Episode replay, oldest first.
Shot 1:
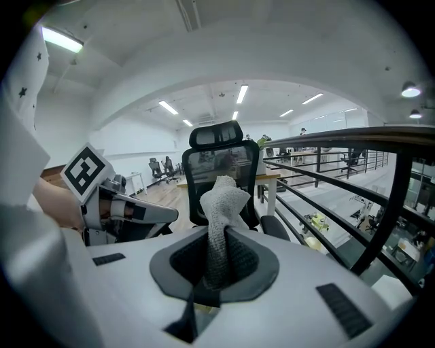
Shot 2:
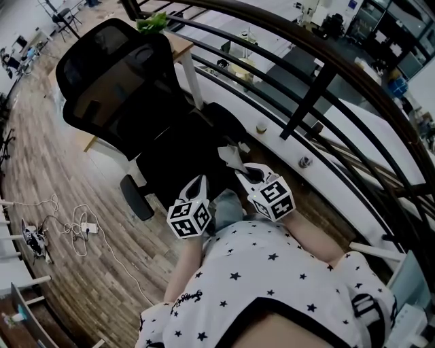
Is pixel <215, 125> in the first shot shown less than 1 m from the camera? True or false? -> True
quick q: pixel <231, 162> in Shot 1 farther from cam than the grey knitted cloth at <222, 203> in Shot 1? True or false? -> True
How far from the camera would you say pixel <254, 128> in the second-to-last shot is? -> 4.9 m
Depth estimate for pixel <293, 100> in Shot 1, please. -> 3.2 m
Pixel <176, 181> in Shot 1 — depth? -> 4.2 m
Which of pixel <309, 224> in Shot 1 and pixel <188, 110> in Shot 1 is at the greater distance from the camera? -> Pixel <188, 110> in Shot 1
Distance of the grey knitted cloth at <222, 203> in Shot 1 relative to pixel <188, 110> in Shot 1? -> 5.4 m
